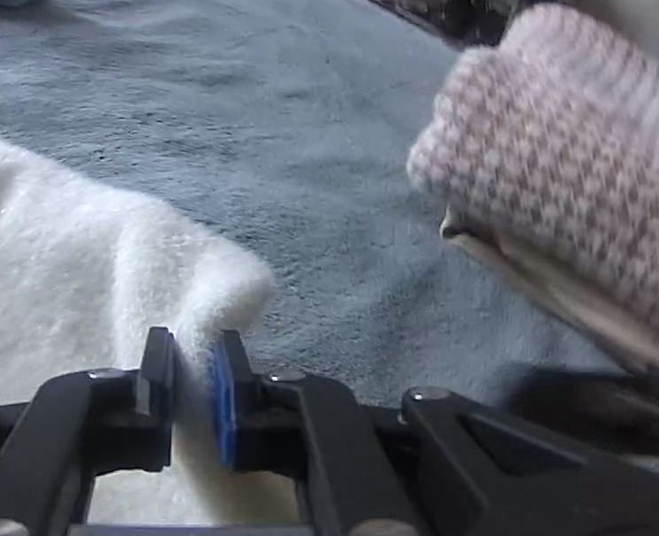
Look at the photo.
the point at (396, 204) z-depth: 41 cm
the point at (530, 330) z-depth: 34 cm
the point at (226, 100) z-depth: 45 cm
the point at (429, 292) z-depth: 34 cm
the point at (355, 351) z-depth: 29 cm
